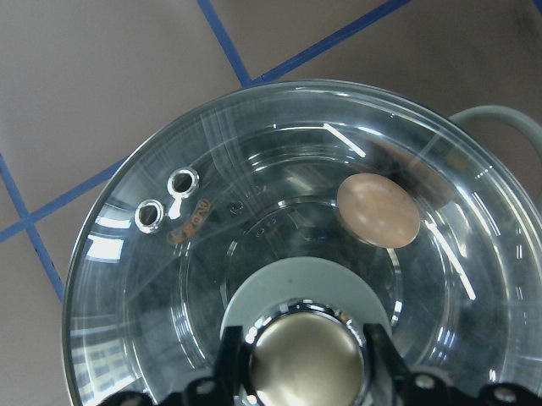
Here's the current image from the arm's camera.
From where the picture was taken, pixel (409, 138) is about 198 millimeters away.
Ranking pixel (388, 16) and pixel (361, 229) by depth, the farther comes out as pixel (388, 16).
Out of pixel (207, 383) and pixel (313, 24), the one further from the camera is pixel (313, 24).
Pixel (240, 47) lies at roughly 346 millimeters from the camera.
